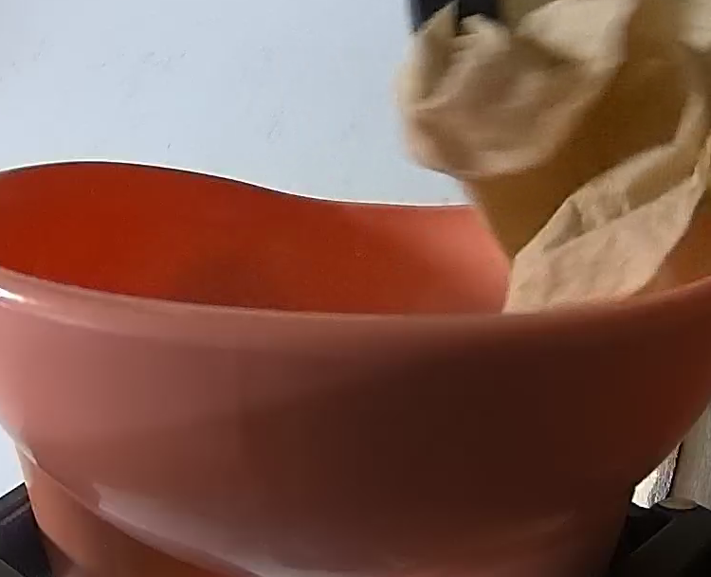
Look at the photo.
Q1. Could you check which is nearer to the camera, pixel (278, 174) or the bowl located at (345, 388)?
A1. The bowl located at (345, 388)

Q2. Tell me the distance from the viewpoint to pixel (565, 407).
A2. Approx. 2.5 inches

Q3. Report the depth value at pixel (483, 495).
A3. Approx. 2.6 inches

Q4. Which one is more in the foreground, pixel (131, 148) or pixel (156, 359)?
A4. Pixel (156, 359)

